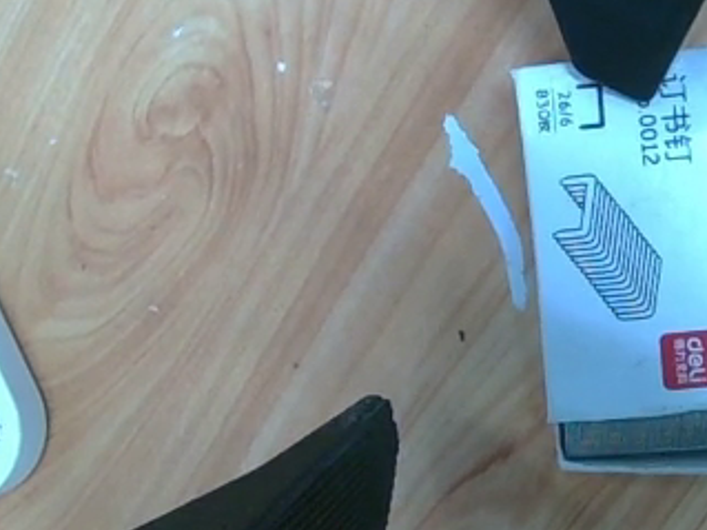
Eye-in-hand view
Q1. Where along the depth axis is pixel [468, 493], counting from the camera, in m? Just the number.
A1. 0.162

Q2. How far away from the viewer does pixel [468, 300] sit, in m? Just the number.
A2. 0.161

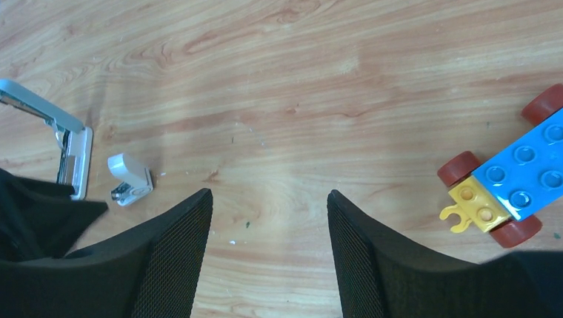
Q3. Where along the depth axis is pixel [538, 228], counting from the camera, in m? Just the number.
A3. 0.188

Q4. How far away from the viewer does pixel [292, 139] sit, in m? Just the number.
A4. 0.298

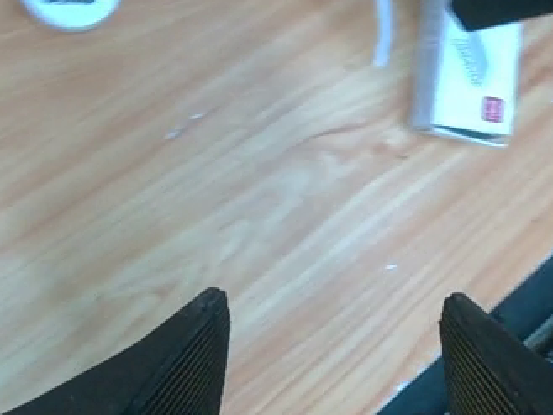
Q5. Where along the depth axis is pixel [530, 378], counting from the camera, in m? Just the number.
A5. 0.093

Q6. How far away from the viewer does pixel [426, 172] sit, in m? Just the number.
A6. 0.254

